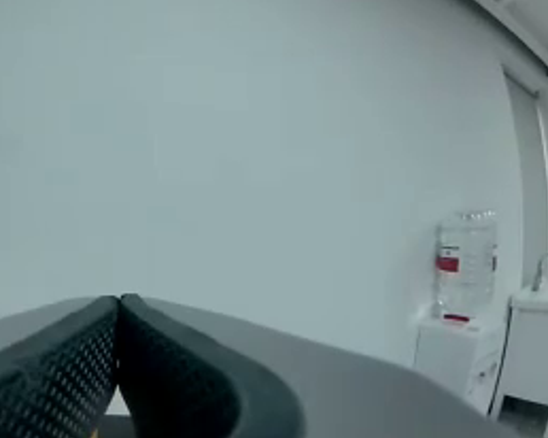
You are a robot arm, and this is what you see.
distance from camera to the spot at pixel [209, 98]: 1019 millimetres
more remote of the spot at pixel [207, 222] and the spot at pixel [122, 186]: The spot at pixel [207, 222]
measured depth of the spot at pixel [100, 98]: 819 millimetres
